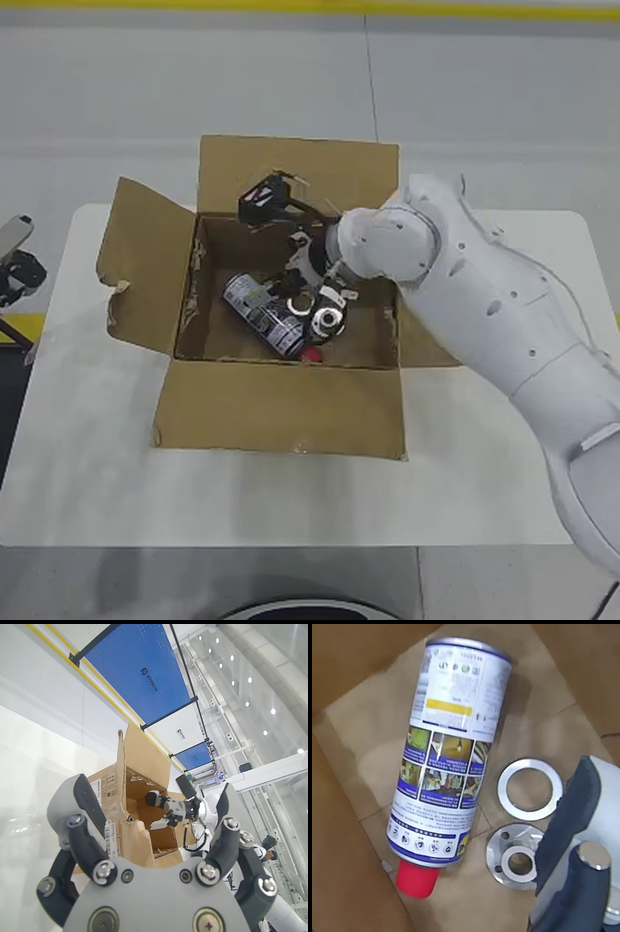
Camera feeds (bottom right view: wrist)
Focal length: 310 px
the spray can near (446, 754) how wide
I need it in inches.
2.4 inches
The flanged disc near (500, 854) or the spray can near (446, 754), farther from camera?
The flanged disc
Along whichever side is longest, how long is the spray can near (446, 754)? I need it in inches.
7.8 inches
